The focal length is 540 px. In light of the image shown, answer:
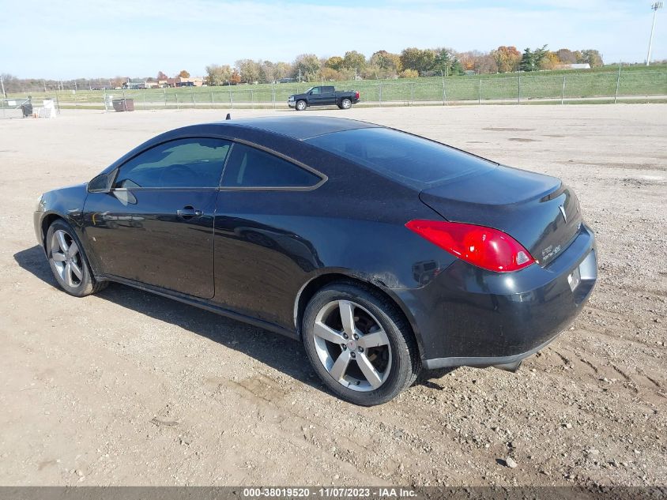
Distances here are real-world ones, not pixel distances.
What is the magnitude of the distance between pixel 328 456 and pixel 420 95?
4860 centimetres

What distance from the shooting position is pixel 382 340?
9.91 feet

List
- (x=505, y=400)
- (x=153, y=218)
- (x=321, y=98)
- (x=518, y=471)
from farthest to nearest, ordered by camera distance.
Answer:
(x=321, y=98) > (x=153, y=218) > (x=505, y=400) > (x=518, y=471)

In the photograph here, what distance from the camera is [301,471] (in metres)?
2.72

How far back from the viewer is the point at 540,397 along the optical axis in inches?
126

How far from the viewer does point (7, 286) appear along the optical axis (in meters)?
5.36

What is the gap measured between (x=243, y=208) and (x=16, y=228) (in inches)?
219

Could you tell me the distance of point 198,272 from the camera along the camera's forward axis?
3872 millimetres

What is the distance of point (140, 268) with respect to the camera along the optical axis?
4.32 m

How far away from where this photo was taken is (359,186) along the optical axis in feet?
10.3

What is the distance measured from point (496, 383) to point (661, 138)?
44.6 feet

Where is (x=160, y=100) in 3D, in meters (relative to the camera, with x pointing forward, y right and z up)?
(55.36, -17.69, 15.30)

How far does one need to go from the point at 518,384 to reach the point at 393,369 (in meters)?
0.89

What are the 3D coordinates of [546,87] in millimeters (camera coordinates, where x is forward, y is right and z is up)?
(43393, 17113, 13083)

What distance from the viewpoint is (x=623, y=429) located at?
2.87 meters

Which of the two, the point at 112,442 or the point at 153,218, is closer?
the point at 112,442

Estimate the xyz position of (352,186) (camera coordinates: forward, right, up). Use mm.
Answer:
(3158, 109, 374)

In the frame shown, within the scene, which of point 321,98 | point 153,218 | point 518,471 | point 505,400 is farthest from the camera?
point 321,98

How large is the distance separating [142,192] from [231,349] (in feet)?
4.61

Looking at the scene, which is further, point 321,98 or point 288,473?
point 321,98

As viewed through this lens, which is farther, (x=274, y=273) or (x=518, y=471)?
(x=274, y=273)

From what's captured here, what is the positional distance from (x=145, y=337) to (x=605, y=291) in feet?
12.5

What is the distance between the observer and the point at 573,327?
3999 mm
